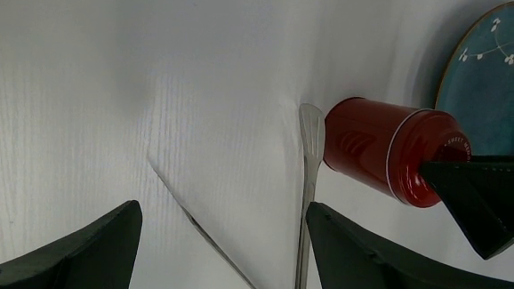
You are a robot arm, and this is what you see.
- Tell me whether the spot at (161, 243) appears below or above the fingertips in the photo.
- Below.
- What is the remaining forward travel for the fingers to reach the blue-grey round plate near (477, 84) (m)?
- 0.275 m.
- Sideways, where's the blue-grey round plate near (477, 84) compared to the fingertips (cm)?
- 31.0 cm right.
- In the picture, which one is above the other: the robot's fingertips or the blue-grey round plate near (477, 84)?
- The blue-grey round plate near (477, 84).
